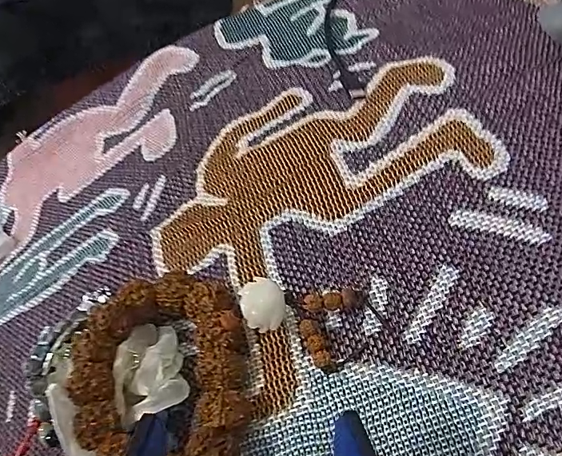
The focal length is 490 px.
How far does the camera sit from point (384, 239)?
200mm

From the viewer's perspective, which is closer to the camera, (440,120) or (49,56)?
(440,120)

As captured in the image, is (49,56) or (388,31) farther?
(49,56)

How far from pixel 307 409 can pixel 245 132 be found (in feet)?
0.58

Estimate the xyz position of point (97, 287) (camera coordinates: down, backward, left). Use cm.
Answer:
(3.2, -26.3, 10.3)

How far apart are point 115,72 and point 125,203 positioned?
34.4 centimetres

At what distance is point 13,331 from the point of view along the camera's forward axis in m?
0.28

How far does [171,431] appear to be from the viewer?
180 mm

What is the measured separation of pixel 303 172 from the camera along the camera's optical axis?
0.806 ft

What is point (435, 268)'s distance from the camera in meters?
0.18

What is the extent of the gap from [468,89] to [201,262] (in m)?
0.16

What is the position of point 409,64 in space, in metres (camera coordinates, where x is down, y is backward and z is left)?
(-0.096, -0.267, -0.074)

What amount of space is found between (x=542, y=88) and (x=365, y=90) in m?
0.10

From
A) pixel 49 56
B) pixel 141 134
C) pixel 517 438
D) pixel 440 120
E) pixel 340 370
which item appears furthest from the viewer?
pixel 49 56

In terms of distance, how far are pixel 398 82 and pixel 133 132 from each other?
0.21 metres

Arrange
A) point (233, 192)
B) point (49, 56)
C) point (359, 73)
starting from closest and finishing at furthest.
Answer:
point (233, 192) → point (359, 73) → point (49, 56)

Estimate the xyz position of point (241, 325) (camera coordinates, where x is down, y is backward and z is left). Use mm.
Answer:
(38, -190, 16)

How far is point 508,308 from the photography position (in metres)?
0.16

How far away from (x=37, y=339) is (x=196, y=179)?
5.29 inches

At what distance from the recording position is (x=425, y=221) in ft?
0.64

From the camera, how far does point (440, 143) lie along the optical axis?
8.64 inches

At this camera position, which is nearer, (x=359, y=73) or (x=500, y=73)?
(x=500, y=73)

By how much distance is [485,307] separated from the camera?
162 mm
